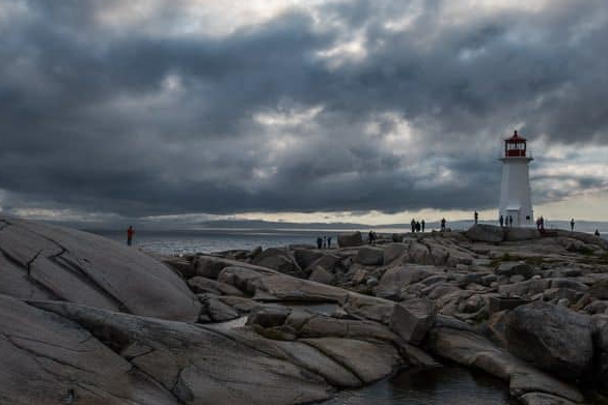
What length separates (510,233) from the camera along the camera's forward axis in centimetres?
6065

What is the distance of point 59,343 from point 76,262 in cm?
726

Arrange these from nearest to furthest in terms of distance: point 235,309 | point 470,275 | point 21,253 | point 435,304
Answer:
point 21,253 < point 235,309 < point 435,304 < point 470,275

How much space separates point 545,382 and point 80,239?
1622 centimetres

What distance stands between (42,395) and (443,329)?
13180mm

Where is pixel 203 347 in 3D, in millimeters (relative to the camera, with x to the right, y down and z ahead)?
(-2445, 3619, 15184)

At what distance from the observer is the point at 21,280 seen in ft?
55.8

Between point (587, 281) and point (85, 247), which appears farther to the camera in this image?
point (587, 281)

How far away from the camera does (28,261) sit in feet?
59.4

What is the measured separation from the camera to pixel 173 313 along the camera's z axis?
21.1m

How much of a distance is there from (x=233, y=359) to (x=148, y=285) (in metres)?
7.36

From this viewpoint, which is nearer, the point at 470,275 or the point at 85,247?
the point at 85,247

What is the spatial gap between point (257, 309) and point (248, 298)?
3.39 m

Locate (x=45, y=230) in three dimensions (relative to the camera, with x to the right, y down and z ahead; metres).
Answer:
(-8.72, 0.94, 21.09)

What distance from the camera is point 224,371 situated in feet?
47.9

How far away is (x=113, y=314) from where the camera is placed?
1505 centimetres

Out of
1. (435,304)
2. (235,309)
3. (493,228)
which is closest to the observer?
(235,309)

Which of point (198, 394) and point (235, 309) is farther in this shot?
point (235, 309)

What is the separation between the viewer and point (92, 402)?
11.0 meters

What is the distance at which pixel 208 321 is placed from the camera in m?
22.2

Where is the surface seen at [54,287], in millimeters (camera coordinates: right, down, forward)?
(-7043, 2416, 17713)

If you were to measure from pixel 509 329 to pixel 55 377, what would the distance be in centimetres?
1289

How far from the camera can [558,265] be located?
136ft
